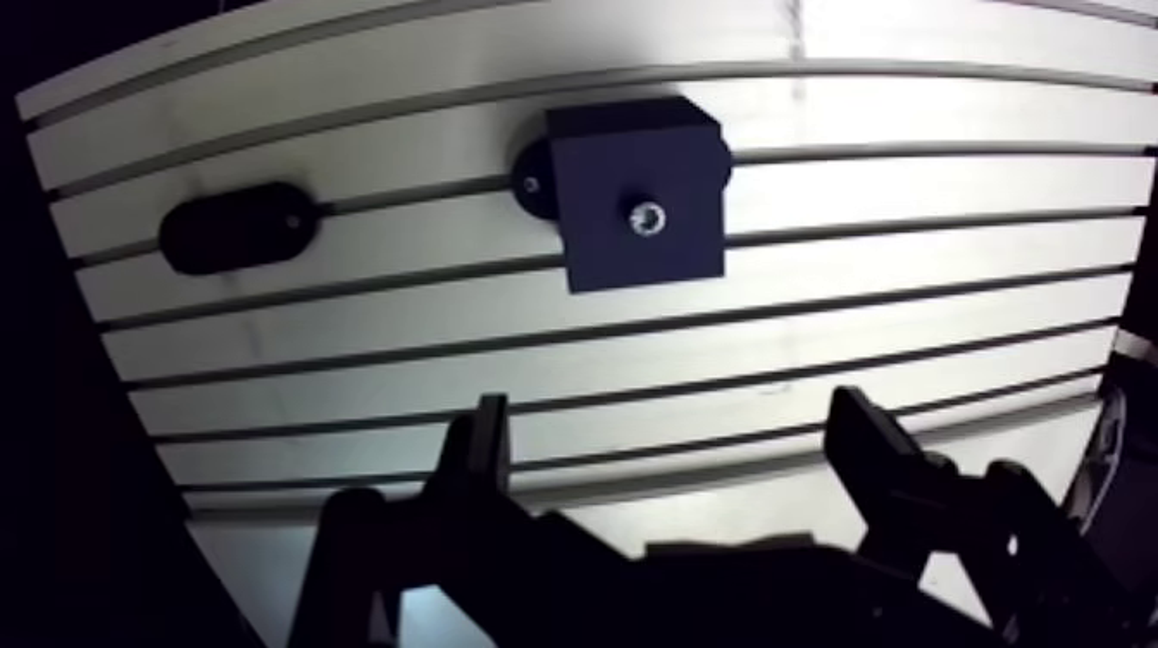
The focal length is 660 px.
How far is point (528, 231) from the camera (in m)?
0.367
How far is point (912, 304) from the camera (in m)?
0.398
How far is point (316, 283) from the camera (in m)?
0.377
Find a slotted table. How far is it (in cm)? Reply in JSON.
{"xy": [690, 345], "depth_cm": 40.8}
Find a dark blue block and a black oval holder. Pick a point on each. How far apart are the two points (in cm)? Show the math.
Dark blue block: pixel (635, 188), depth ~ 28.3 cm
Black oval holder: pixel (233, 226), depth ~ 34.0 cm
Offset in the image plane ~ 21.7 cm
Depth offset = 34.0 - 28.3 = 5.7 cm
Distance = sqrt(offset in the image plane**2 + depth offset**2) = sqrt(21.7**2 + 5.7**2) = 22.4 cm
